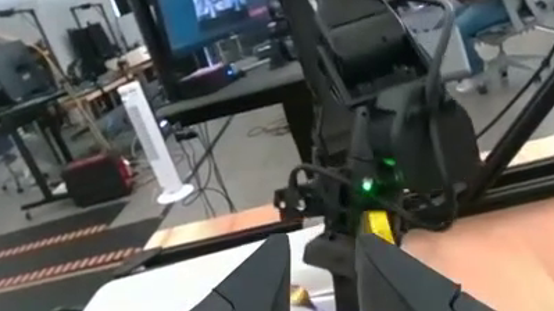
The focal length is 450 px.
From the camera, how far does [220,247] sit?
684 millimetres

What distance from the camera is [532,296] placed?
0.411 metres

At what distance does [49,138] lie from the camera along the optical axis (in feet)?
13.395

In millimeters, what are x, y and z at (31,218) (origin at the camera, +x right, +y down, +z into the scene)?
(-2141, 553, 3939)

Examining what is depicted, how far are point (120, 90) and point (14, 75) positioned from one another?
1166mm

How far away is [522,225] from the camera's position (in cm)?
51.1

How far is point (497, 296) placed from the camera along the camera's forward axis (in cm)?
42.5

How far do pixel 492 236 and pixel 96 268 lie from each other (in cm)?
258.9

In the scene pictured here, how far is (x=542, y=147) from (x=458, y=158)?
0.452 m

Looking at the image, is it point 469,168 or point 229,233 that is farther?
point 229,233

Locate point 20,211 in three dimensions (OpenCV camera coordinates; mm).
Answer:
(-2407, 530, 4242)

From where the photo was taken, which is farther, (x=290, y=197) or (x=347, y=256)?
(x=290, y=197)

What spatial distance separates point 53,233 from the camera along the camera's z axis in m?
3.441

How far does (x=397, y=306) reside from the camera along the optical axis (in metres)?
0.078

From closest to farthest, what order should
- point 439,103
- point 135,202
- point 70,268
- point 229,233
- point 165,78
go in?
1. point 439,103
2. point 229,233
3. point 165,78
4. point 70,268
5. point 135,202

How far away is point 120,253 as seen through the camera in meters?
2.761

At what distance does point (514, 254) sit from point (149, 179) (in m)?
3.691

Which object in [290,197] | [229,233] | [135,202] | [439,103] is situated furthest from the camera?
[135,202]

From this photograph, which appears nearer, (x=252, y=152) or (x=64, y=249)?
(x=64, y=249)

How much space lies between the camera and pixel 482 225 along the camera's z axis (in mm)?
536

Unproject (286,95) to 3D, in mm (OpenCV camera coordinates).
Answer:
(24, -144, 1088)

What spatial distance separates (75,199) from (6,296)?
1176mm

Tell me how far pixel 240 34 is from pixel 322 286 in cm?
105.7
